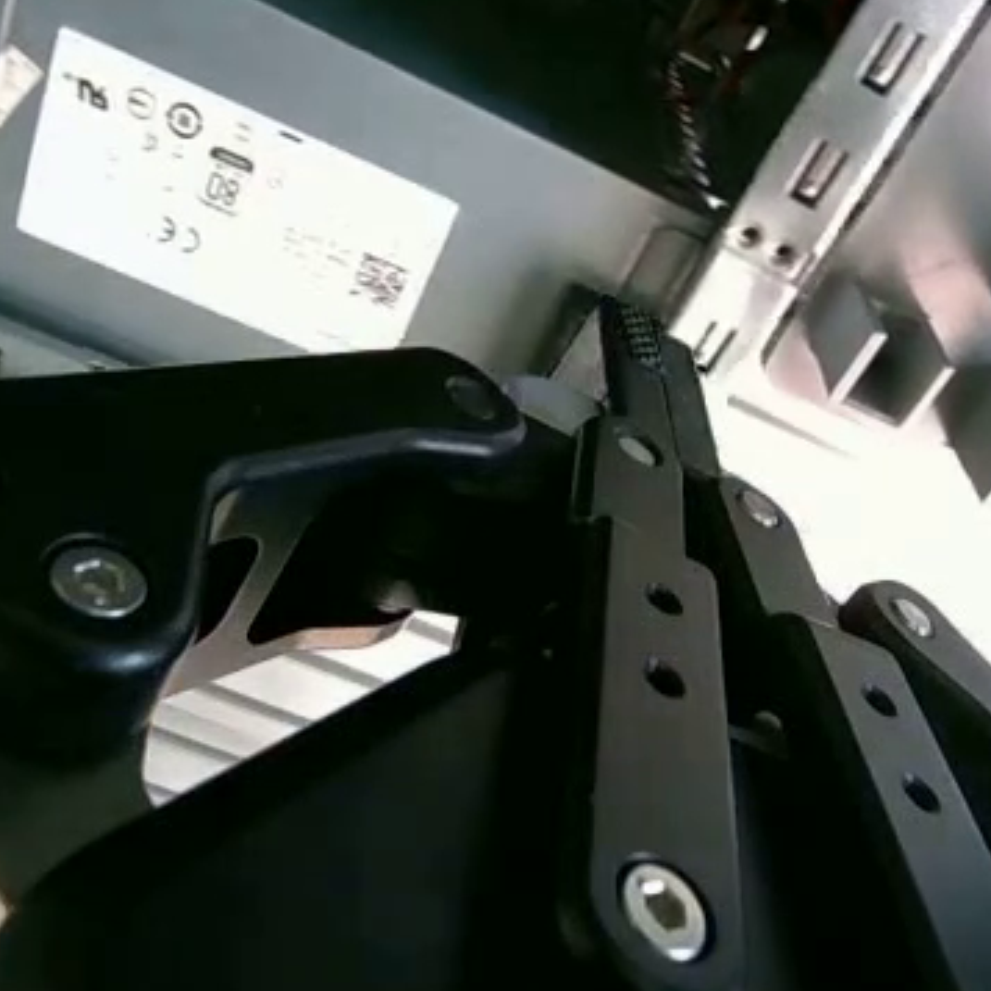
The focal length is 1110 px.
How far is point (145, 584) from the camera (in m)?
0.077
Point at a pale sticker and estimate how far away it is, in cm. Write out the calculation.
Location: (176, 187)
Opposite edges: (38, 127), (422, 289)
Span in the image = √((422 - 38)² + (289 - 127)²) = 417 px
True span ≈ 7.8 cm
Distance from the camera = focal length × true span / span in the image = 1110 × 7.8 / 417 = 20.8 cm
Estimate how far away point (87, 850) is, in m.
0.062
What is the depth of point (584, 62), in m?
0.277
